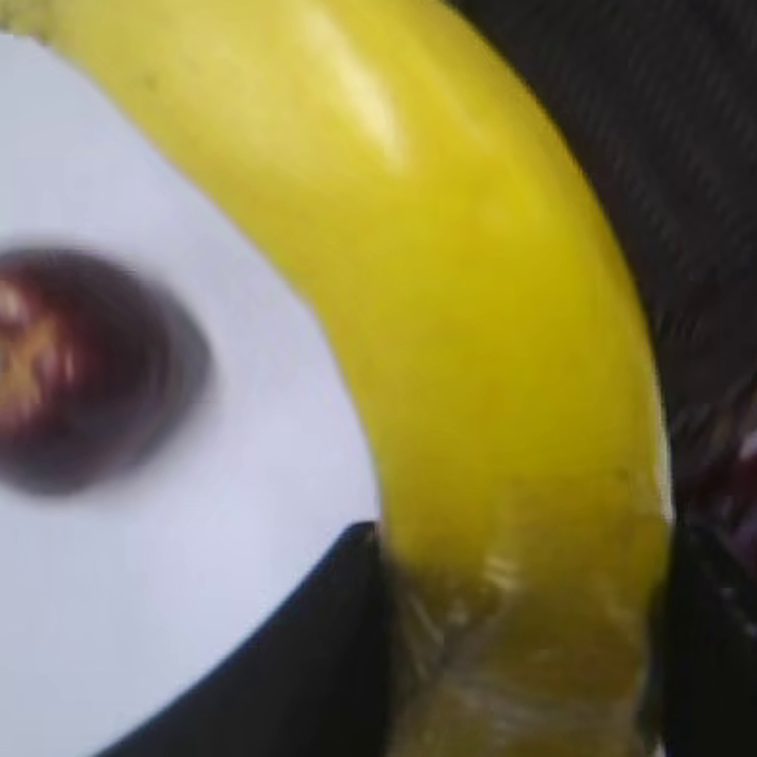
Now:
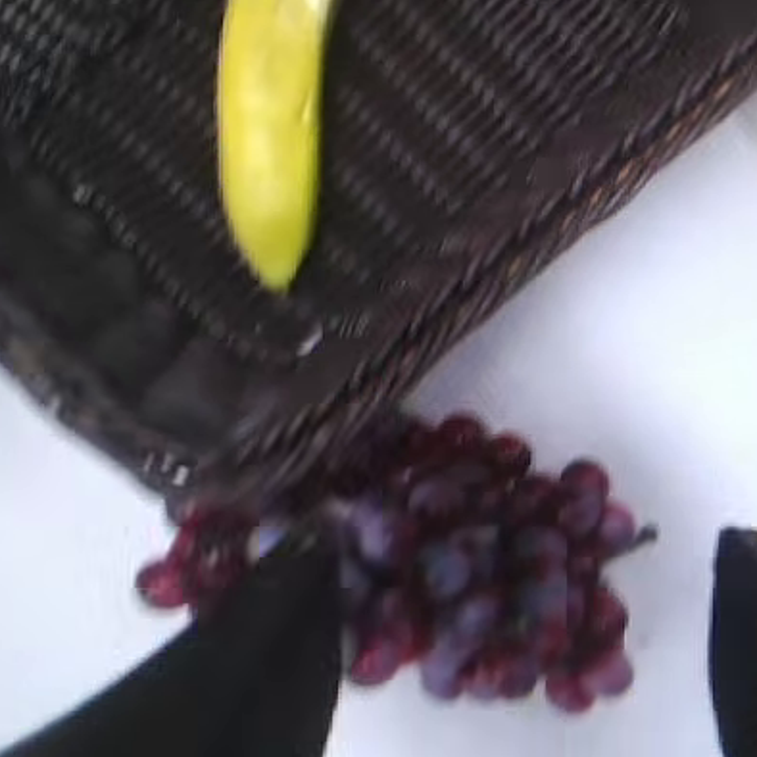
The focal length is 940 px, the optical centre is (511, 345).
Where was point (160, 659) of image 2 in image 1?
on the gripper
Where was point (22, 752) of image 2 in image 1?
on the gripper
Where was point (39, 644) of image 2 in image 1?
hidden
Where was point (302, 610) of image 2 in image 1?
on the gripper
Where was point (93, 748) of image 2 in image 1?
on the gripper
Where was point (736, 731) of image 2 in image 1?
on the gripper
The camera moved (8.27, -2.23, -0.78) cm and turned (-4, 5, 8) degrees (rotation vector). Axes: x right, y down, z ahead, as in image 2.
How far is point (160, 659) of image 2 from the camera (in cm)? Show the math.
In image 1: it moves with the camera, so can't triangulate
Estimated depth ≈ 8.5 cm
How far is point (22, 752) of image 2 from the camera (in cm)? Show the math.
In image 1: it moves with the camera, so can't triangulate
Estimated depth ≈ 7.0 cm
